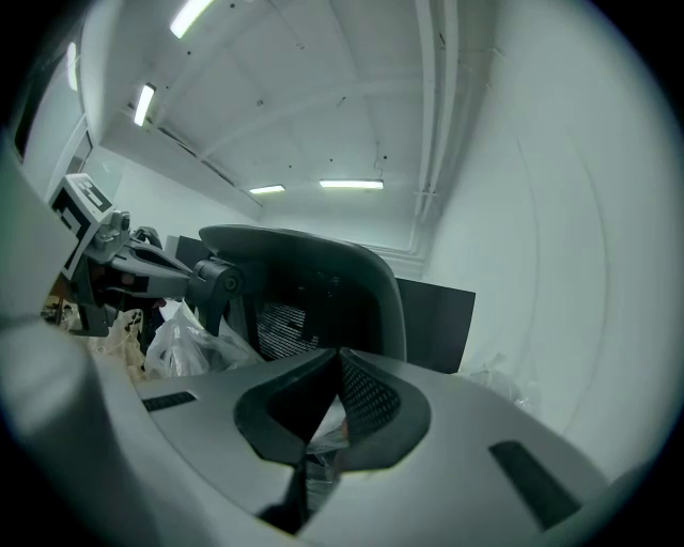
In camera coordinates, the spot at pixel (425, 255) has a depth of 11.4 feet.
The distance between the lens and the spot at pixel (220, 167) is 11.2 feet.
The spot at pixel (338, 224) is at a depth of 13.4 feet.
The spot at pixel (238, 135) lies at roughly 7.4 feet from the camera.
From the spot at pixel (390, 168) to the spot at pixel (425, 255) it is 6.7 feet.
